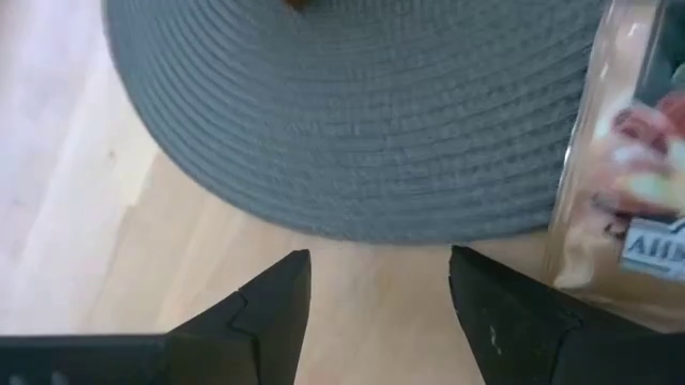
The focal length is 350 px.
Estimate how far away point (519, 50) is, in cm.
11.0
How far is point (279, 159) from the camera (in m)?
0.157
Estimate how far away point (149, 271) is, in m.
0.201
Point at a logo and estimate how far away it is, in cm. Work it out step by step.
Position in the image: (653, 256)
Edge pixels: (652, 221), (652, 274)
Size in the image = 274 - 221 = 53 px
Actual size: about 1.4 cm
Distance = focal length * actual size / size in the image = 350 * 1.4 / 53 = 9.2 cm
